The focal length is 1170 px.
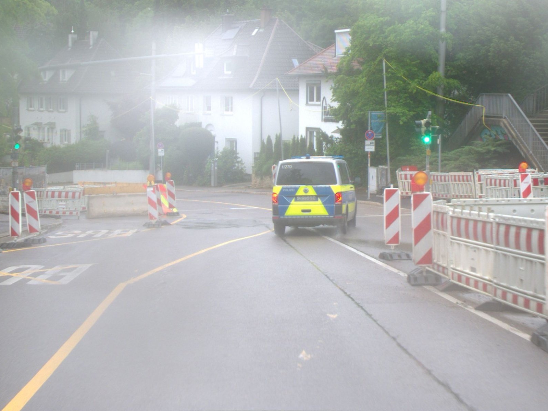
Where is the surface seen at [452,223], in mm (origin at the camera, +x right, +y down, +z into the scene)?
(2510, 245, 16528)

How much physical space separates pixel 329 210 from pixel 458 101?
30.5 meters

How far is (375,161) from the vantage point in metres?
57.9

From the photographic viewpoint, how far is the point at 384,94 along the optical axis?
50777mm

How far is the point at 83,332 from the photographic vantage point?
38.5ft

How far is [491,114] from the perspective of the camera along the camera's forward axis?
49.2m

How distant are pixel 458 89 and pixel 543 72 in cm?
485

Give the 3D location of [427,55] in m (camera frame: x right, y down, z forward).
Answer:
(6.71, -6.51, 51.42)

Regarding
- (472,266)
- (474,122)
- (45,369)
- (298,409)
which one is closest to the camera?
(298,409)

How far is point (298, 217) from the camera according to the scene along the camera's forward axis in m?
28.9

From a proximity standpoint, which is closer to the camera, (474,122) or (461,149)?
(461,149)

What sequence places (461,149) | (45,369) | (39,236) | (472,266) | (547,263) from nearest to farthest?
(45,369) < (547,263) < (472,266) < (39,236) < (461,149)

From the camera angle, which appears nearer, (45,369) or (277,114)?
(45,369)

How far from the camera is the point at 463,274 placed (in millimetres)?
15622

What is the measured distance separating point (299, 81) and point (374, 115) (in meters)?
26.9

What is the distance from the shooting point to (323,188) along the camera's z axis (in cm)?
2862

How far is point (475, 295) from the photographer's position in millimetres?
15105

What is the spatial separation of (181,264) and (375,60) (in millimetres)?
36325

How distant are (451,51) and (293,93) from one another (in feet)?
85.7

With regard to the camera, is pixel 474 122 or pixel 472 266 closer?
pixel 472 266

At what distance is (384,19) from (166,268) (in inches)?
1316

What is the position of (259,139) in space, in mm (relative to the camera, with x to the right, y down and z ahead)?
(-913, -4249, 76162)

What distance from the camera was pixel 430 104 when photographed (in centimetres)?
5064
